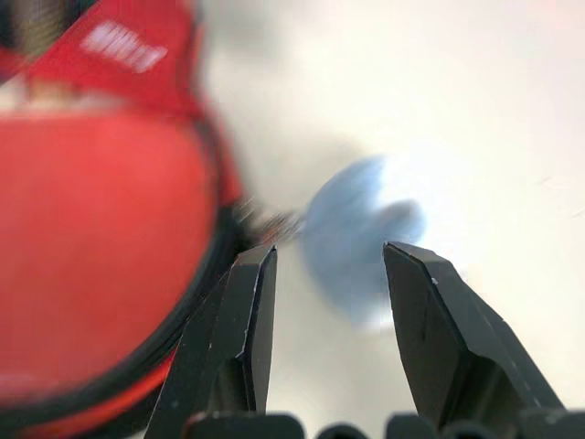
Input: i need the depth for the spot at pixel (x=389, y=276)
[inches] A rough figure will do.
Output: As far as I can tell, the spot at pixel (x=389, y=276) is 4 inches from the camera.
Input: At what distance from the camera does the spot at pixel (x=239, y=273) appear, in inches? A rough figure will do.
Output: The camera depth at the spot at pixel (x=239, y=273) is 3 inches.
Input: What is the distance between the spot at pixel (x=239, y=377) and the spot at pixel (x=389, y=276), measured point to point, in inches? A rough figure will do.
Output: distance from the spot at pixel (x=239, y=377) to the spot at pixel (x=389, y=276) is roughly 2 inches
